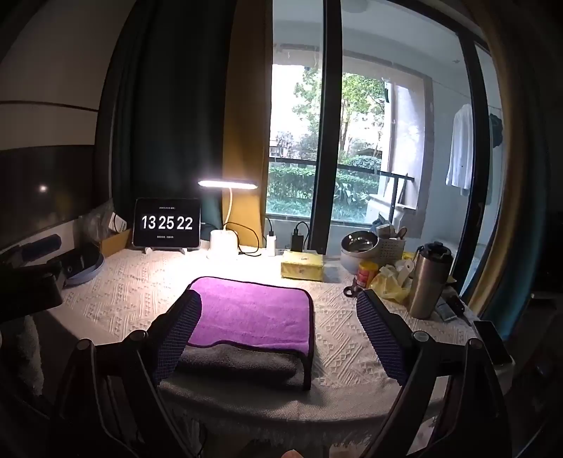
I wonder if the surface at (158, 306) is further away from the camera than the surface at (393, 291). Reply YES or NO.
NO

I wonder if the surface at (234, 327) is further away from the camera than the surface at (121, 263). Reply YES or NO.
NO

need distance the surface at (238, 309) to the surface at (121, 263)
Straight line: 419 millimetres.

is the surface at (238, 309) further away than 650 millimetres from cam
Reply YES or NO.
NO

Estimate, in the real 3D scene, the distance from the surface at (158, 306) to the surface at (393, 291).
569 millimetres

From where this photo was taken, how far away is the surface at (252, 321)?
It's about 410 millimetres away.

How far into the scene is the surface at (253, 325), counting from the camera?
Maybe 399 millimetres.

